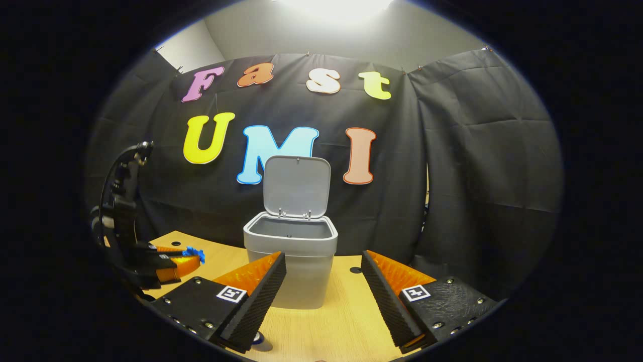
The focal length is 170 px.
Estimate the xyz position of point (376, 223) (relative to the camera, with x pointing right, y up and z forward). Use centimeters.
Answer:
(27.1, -22.1, 77.7)

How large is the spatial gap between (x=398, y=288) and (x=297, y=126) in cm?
74.0

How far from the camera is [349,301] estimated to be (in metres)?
0.358

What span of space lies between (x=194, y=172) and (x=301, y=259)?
0.746 m

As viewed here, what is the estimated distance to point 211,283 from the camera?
6.3cm

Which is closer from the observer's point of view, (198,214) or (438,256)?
(438,256)

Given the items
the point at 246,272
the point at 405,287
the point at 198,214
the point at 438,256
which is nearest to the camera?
the point at 405,287

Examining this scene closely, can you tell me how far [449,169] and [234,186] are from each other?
38.51 inches

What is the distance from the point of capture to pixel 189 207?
0.634 m

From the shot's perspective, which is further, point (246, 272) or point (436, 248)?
point (436, 248)

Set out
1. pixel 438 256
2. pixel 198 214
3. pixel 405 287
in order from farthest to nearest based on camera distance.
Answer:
pixel 198 214 > pixel 438 256 > pixel 405 287

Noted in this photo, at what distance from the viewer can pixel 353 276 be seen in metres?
0.499

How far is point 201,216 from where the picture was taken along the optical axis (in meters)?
0.650

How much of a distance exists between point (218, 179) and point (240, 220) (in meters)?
0.251

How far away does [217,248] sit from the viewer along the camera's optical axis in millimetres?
556

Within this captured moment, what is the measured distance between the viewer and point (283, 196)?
1.491 feet

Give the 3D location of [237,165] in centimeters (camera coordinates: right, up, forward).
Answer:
(-39.2, 10.6, 66.1)

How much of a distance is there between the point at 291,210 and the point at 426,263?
0.700 meters

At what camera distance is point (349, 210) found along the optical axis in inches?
29.49

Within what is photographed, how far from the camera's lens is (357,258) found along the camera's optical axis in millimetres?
653

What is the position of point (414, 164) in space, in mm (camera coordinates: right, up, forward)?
(447, 115, 691)

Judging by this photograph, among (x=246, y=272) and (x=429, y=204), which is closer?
(x=246, y=272)

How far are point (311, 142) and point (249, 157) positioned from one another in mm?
285
